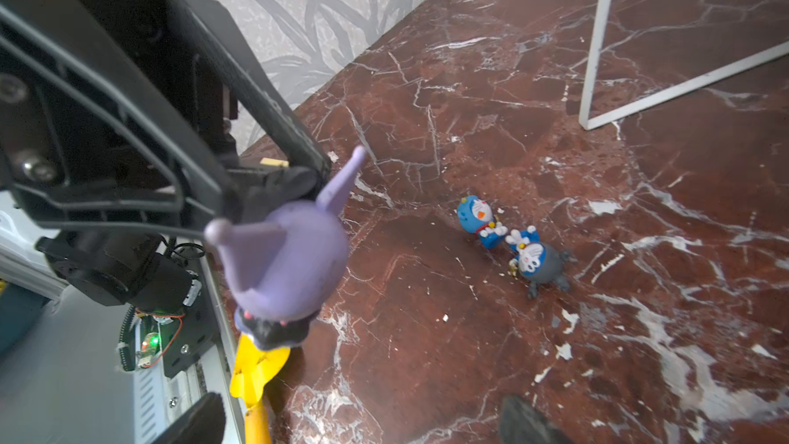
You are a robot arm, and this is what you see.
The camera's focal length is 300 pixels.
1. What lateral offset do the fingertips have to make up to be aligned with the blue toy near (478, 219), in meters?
right by 0.110
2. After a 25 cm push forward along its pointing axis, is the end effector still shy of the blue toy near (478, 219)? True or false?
false
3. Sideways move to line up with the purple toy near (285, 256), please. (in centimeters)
left by 1.7
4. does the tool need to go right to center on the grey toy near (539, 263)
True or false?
true
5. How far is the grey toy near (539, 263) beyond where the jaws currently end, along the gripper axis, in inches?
4.9
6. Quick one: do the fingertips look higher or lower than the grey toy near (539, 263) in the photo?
lower
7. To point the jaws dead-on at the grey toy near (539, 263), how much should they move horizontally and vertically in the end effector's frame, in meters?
right by 0.137; down by 0.027
